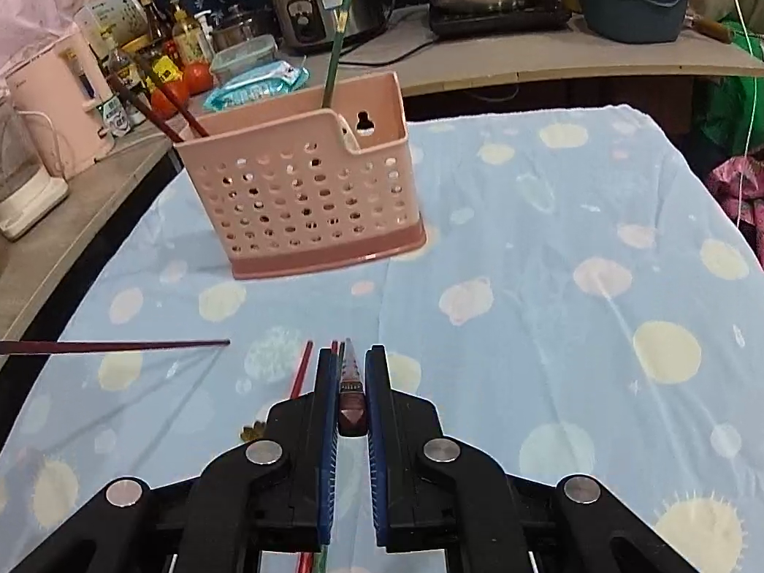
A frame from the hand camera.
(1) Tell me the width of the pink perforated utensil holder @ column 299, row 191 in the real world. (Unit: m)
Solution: Close to 0.180 metres.
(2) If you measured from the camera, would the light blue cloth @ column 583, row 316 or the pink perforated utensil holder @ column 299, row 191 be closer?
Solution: Pretty sure it's the light blue cloth.
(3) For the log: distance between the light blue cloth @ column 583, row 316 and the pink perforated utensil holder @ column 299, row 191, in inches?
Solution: It comes to 9.4 inches.
